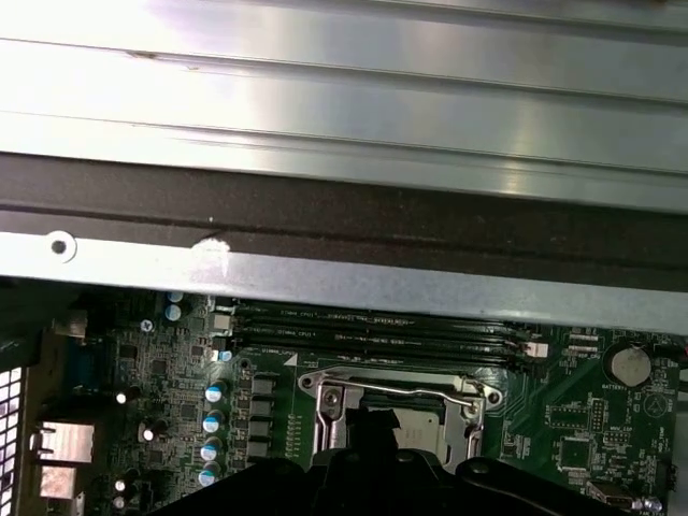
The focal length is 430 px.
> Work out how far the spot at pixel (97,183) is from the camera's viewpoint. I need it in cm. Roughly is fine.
6 cm
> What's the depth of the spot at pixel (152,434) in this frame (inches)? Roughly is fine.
8 in
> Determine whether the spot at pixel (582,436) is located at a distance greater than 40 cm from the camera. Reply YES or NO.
NO
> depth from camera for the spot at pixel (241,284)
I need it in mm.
64 mm
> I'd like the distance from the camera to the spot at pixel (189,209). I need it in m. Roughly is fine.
0.06 m
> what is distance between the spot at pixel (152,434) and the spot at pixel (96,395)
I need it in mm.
37 mm
